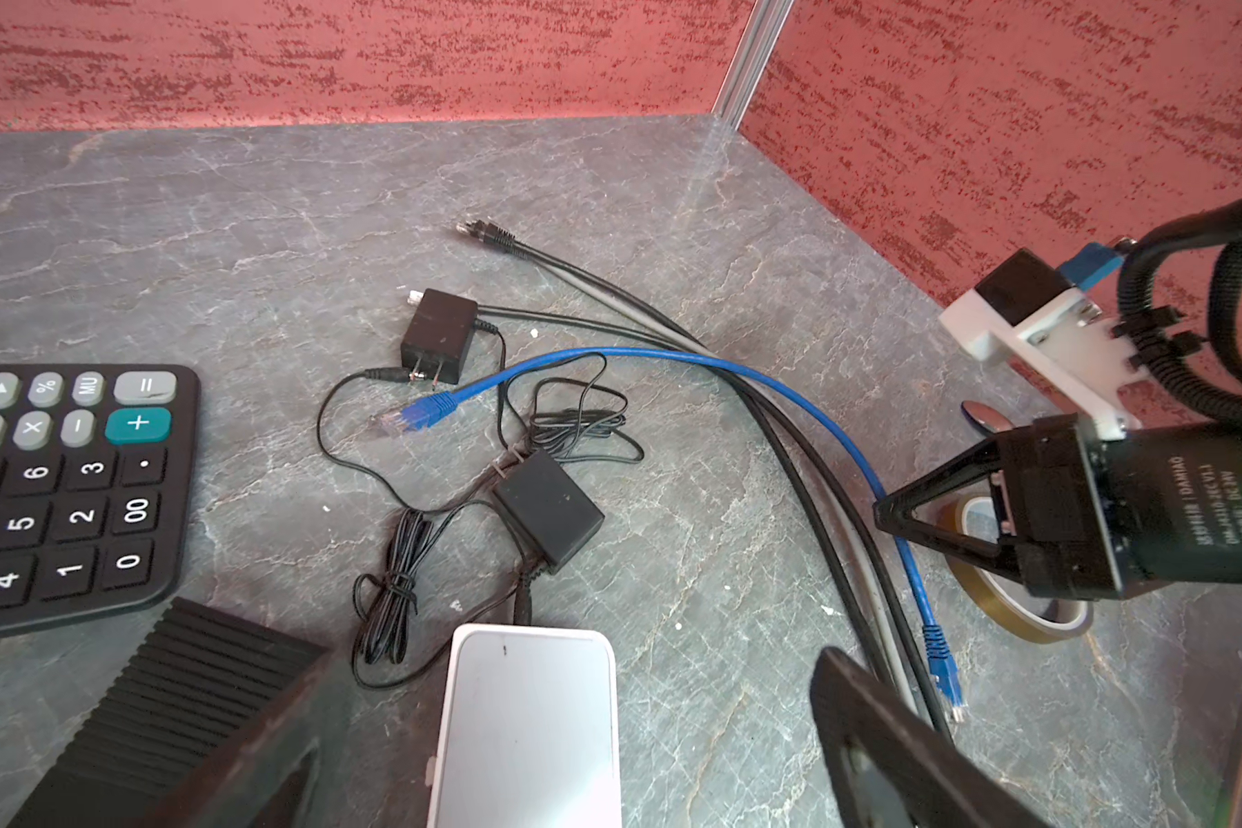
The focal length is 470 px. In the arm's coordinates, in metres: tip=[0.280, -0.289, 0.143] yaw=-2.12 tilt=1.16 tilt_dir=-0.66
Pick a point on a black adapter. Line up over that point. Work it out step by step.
Black adapter: pixel (439, 333)
Where the gripper would land: (508, 746)
Offset right in the image ≈ -0.059 m
Offset up in the image ≈ 0.194 m
Image right, in the arm's axes = (cos(yaw), sin(yaw)) = (cos(-2.12), sin(-2.12)) = (-0.522, -0.853)
Image up, in the arm's axes = (-sin(yaw), cos(yaw)) = (0.853, -0.522)
Move = offset right · image right + offset up · image up = -0.059 · (-0.522, -0.853) + 0.194 · (0.853, -0.522) = (0.196, -0.051) m
Goal = tip + move = (0.280, -0.289) + (0.196, -0.051) = (0.476, -0.340) m
Distance to move = √(0.196² + (-0.051)²) = 0.203 m
Already lined up (within 0.02 m)? 0.203 ≥ 0.02, so no
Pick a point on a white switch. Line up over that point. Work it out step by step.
White switch: pixel (533, 723)
Where the gripper would land: (508, 746)
Offset right in the image ≈ 0.009 m
Offset up in the image ≈ 0.008 m
Image right, in the arm's axes = (cos(yaw), sin(yaw)) = (cos(-2.12), sin(-2.12)) = (-0.522, -0.853)
Image up, in the arm's axes = (-sin(yaw), cos(yaw)) = (0.853, -0.522)
Move = offset right · image right + offset up · image up = 0.009 · (-0.522, -0.853) + 0.008 · (0.853, -0.522) = (0.002, -0.012) m
Goal = tip + move = (0.280, -0.289) + (0.002, -0.012) = (0.282, -0.301) m
Distance to move = √(0.002² + (-0.012)²) = 0.012 m
Already lined up (within 0.02 m)? 0.012 < 0.02, so yes
